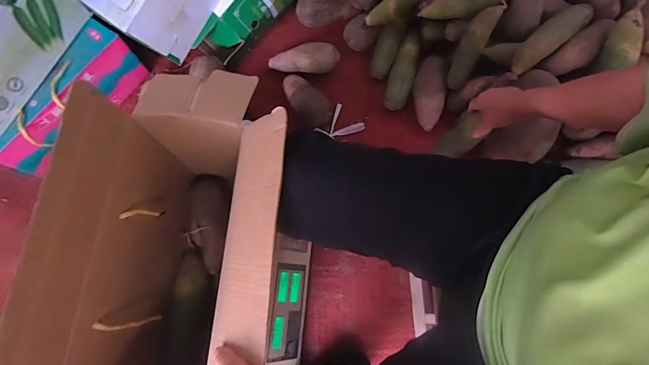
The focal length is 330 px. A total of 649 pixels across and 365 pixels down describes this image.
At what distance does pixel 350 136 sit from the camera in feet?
2.59

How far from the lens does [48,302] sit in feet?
0.96

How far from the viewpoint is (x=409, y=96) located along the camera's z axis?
0.79 metres

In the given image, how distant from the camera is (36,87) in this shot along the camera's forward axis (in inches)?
25.40

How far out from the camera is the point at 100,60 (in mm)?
678

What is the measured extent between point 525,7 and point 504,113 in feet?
1.12

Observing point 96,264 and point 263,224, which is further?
point 96,264

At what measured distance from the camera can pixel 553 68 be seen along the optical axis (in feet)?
2.21

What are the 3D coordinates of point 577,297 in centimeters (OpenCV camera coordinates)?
(17.7, 8.1, 23.0)

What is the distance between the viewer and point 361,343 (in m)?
0.67

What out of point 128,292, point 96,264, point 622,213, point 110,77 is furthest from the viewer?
point 110,77

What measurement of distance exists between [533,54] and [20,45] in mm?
970

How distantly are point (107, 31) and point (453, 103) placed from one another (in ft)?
2.56

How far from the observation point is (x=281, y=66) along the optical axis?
2.625ft

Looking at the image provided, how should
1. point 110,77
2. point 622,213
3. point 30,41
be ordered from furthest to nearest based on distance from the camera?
point 110,77 → point 30,41 → point 622,213

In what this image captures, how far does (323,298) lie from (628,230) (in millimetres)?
567

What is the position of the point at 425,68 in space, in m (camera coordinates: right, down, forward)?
(0.238, -0.271, 0.778)

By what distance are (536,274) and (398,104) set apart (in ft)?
1.93

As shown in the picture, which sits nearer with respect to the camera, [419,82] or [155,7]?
[155,7]

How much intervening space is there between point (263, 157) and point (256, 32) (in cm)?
59.7

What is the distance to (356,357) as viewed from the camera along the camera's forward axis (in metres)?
0.67

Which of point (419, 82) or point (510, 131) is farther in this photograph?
point (419, 82)

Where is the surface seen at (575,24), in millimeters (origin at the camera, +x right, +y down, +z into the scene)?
(499, -314, 653)
